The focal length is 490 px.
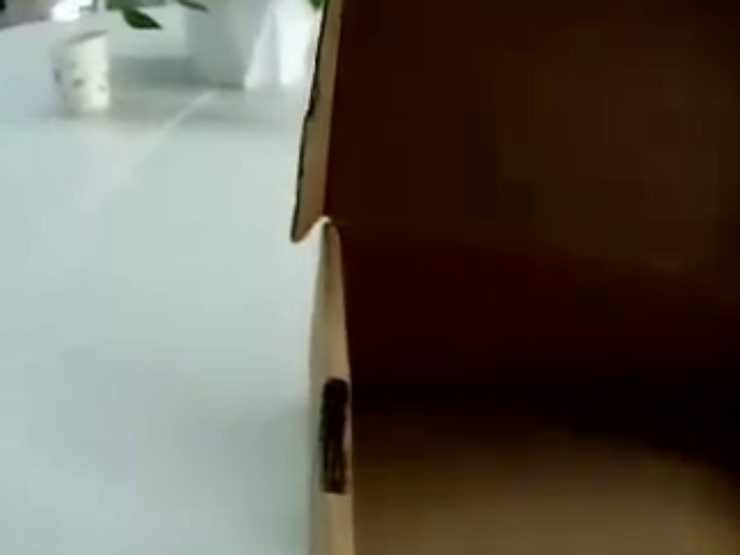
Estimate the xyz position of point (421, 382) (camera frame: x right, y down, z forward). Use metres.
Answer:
(0.023, 0.046, 0.211)

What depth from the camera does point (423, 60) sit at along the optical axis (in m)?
0.143

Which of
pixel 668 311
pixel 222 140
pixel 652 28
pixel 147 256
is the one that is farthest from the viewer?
pixel 222 140

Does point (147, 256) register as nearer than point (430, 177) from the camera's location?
No

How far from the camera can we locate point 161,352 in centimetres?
21.3

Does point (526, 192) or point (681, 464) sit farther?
point (681, 464)

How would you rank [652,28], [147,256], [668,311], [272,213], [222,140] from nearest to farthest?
[652,28] < [668,311] < [147,256] < [272,213] < [222,140]

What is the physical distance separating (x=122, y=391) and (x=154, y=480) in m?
0.049

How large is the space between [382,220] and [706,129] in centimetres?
14.1

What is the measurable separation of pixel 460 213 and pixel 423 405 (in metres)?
0.091

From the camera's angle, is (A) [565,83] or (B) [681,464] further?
(B) [681,464]

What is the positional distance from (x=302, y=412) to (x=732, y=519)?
23.6cm

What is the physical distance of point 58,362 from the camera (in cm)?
19.9

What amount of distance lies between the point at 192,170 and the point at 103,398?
207 mm

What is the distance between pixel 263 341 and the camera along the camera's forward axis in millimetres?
228

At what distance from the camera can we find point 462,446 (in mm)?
195

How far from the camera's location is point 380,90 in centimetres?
14.6

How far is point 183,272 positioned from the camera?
0.845 feet

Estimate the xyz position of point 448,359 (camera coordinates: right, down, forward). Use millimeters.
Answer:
(34, 34, 203)

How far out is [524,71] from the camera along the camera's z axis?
147mm

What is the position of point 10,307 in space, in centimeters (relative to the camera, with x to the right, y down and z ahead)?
(-20.3, 0.8, 22.0)

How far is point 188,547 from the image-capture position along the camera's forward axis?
0.147 meters

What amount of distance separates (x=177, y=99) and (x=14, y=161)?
179 mm
